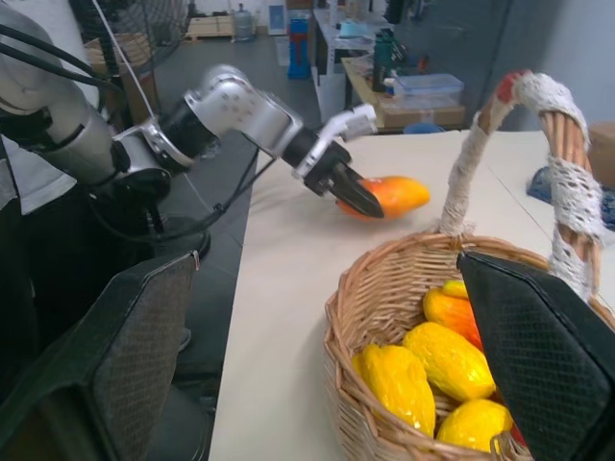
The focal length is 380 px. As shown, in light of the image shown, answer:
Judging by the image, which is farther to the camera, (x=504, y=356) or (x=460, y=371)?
(x=460, y=371)

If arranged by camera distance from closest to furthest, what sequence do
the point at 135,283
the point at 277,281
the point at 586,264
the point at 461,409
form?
the point at 135,283, the point at 586,264, the point at 461,409, the point at 277,281

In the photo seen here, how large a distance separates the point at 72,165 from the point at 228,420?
27.4 centimetres

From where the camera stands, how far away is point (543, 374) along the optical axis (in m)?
0.07

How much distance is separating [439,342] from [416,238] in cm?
8.7

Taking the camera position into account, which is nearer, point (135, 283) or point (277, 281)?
point (135, 283)

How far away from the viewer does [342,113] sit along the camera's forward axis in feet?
1.42

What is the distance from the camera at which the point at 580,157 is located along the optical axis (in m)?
0.16

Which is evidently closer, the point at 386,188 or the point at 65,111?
the point at 65,111

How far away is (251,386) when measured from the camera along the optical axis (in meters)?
0.33

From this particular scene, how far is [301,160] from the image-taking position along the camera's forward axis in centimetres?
42.3

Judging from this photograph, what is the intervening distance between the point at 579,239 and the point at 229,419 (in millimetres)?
271

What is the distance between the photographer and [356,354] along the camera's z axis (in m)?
0.30

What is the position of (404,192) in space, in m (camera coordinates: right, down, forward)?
(0.129, -0.045, 0.476)

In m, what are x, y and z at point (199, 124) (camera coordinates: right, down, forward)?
(-0.106, -0.109, 0.396)

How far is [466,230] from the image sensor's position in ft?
1.08

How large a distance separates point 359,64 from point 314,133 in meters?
1.14

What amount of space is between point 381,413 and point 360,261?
0.12 m

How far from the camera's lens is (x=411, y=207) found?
1.582ft

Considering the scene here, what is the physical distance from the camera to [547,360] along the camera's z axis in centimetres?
6.7

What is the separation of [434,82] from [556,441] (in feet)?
3.76

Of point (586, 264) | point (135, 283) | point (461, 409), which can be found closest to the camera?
point (135, 283)

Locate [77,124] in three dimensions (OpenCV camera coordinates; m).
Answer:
(-0.199, -0.093, 0.335)
